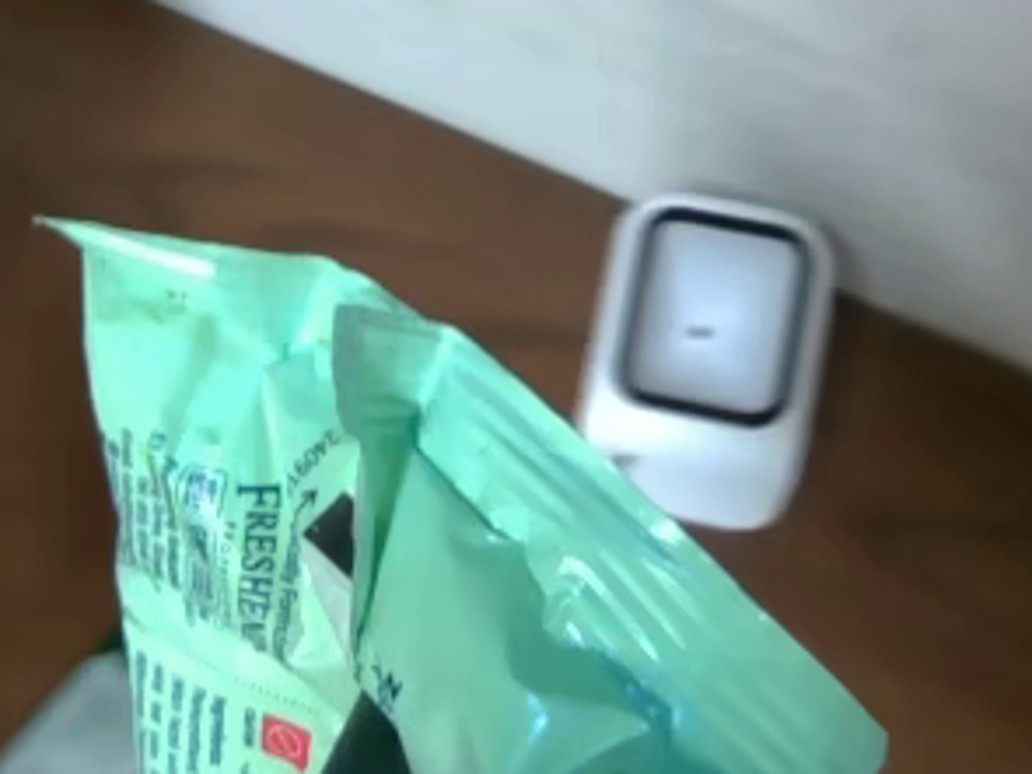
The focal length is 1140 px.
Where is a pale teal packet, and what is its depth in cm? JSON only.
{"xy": [592, 688], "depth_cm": 8.1}
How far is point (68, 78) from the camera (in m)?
0.610
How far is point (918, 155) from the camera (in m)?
0.449
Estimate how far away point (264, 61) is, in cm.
61.4
